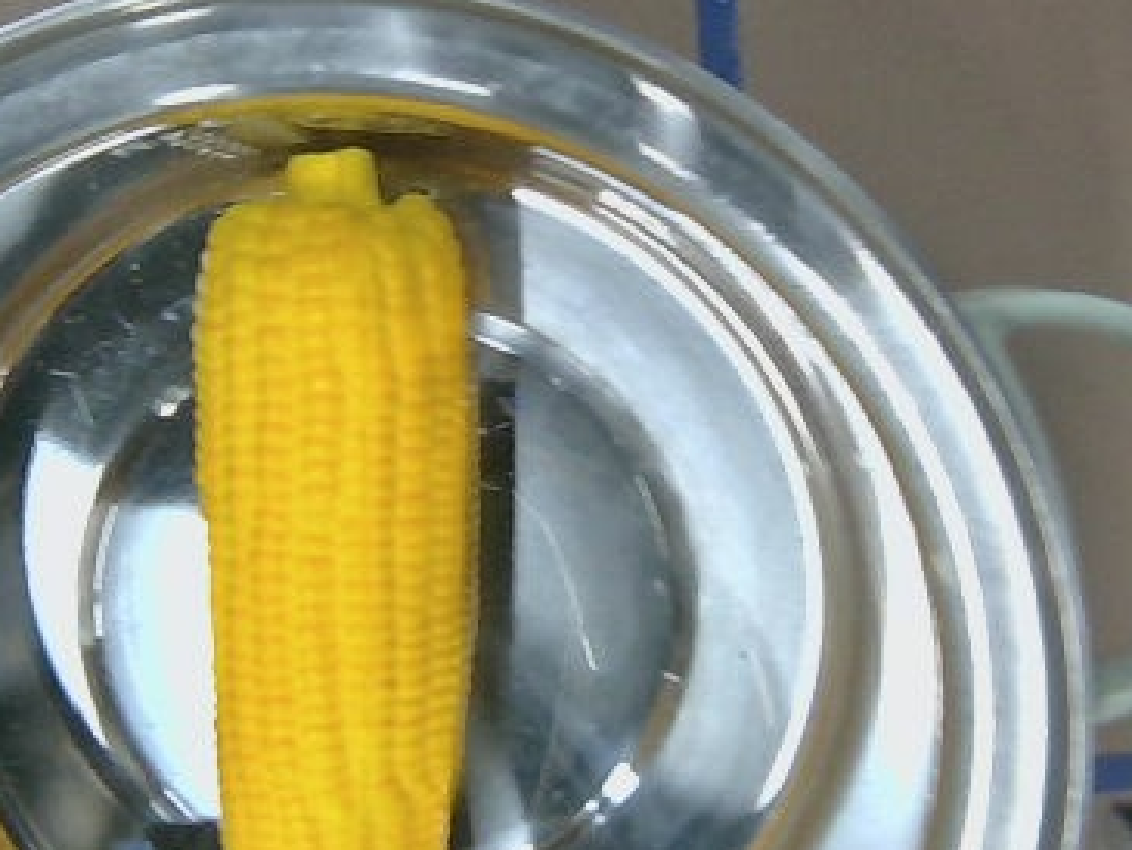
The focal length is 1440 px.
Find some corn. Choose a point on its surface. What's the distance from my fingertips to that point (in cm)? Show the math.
Where the fingertips would meet: at (653, 846), depth ≈ 16.0 cm
Corn: at (336, 445), depth ≈ 26.1 cm
Forward = object depth − fingertip depth = 26.1 − 16.0 = 10.1 cm
Right of the fingertips ≈ -5.0 cm
Down from the fingertips ≈ -3.7 cm
Total distance = √(forward² + right² + down²) = √(10.1² + (-5.0)² + (-3.7)²) = 11.9 cm
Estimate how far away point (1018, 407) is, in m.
0.23
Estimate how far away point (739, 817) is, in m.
0.29
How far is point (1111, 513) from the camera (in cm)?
35.4
